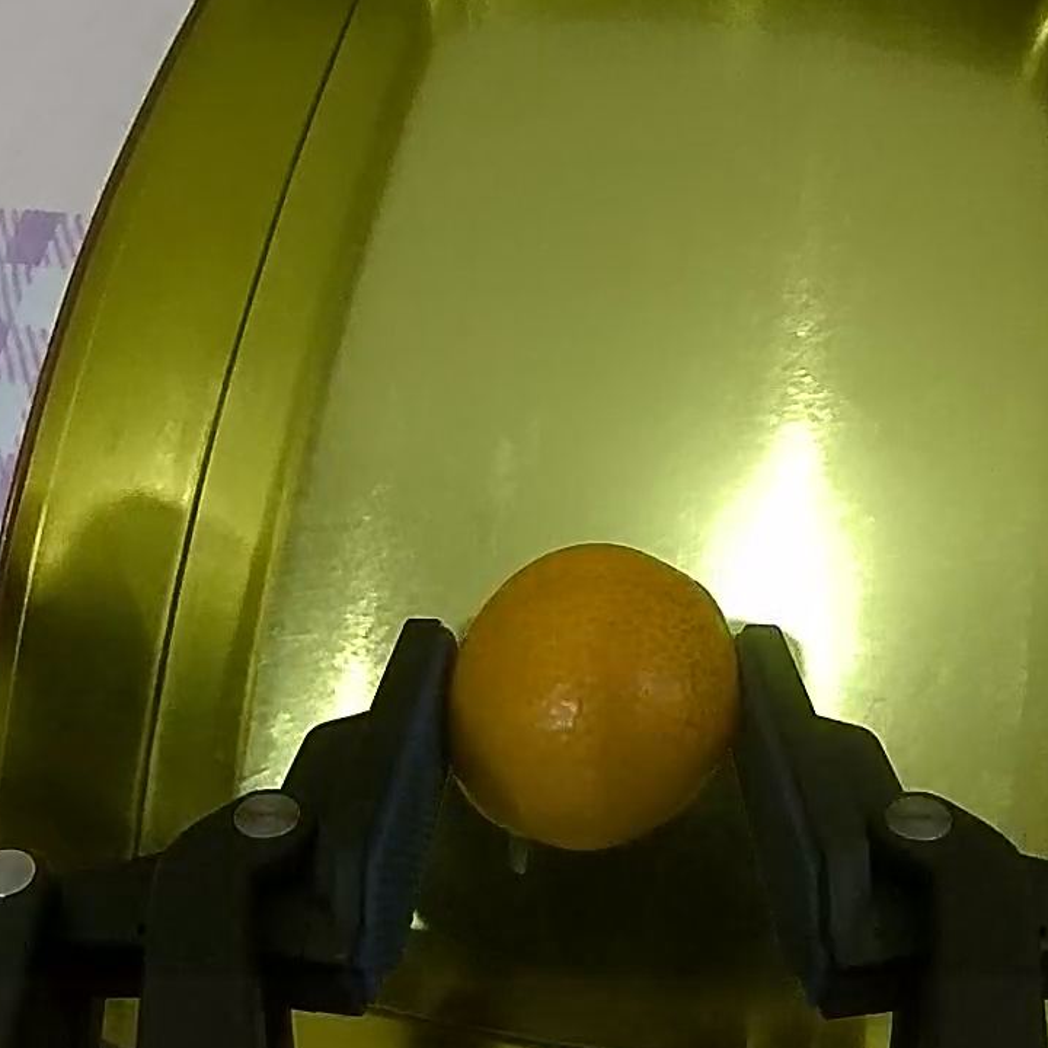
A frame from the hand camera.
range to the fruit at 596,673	101 mm
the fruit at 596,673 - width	35 mm
